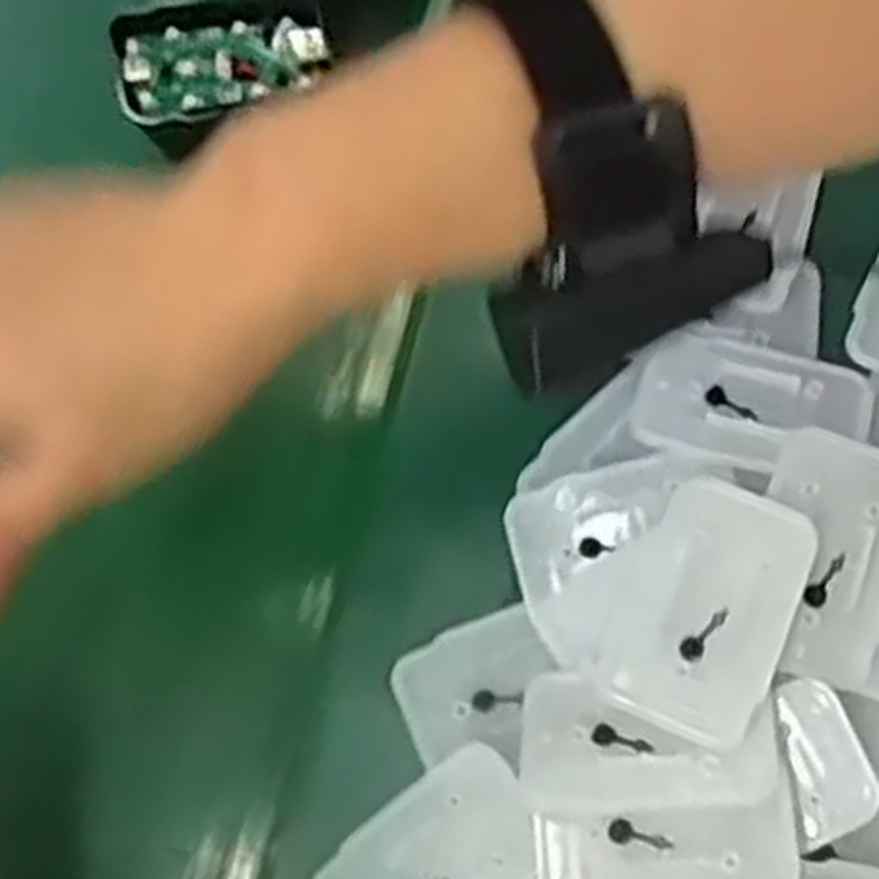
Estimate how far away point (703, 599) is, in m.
0.36
